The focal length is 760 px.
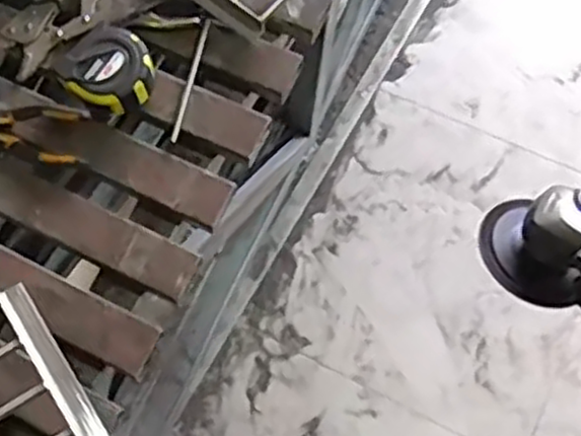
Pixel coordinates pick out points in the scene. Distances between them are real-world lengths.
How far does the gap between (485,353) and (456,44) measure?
26.08 inches

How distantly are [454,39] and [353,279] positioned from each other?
588 millimetres

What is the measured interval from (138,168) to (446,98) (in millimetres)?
1104

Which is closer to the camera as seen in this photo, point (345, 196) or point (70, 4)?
point (70, 4)

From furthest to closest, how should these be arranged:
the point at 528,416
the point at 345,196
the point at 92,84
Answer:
the point at 345,196 → the point at 528,416 → the point at 92,84

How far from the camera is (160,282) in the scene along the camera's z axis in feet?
2.279

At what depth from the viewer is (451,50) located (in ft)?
5.625

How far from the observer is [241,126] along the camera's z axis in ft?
2.429

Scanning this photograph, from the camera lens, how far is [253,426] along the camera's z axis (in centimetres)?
148.6

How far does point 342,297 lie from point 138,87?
946mm

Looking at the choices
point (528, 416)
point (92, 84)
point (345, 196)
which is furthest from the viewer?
point (345, 196)

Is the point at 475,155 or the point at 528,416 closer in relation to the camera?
the point at 528,416

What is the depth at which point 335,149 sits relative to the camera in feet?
5.360

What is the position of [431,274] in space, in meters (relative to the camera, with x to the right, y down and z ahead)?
(0.280, 0.111, 1.605)

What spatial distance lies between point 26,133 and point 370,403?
0.962m

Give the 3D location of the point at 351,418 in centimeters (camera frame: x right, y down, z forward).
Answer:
(10.8, 37.1, 147.7)

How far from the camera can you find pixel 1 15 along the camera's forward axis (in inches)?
29.99

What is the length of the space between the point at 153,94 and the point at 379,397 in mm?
919

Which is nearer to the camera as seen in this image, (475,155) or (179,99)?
(179,99)

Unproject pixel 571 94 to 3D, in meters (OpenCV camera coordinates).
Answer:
(0.583, -0.263, 1.672)

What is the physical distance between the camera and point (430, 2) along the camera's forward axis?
174.2cm

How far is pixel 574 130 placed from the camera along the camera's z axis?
1651 mm

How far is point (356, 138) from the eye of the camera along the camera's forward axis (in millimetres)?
1660
